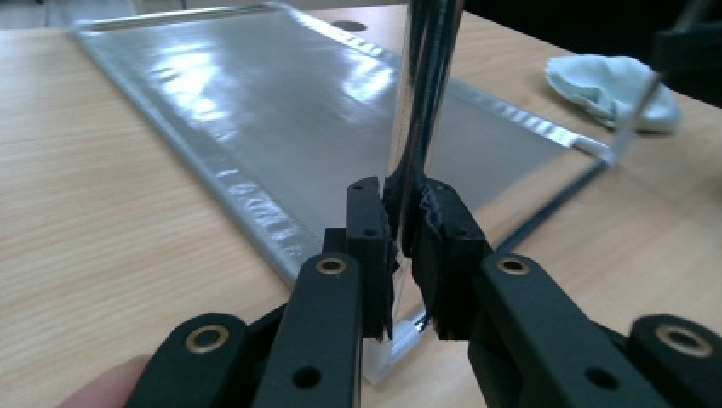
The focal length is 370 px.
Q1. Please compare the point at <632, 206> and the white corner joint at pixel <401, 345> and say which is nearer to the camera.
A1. the white corner joint at pixel <401, 345>

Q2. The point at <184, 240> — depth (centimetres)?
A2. ~19.2cm

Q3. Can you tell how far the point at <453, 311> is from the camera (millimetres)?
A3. ~81mm

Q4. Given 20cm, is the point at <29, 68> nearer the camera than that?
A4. no

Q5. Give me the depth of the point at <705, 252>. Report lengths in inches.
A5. ~8.7in

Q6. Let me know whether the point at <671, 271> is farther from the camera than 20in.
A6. no

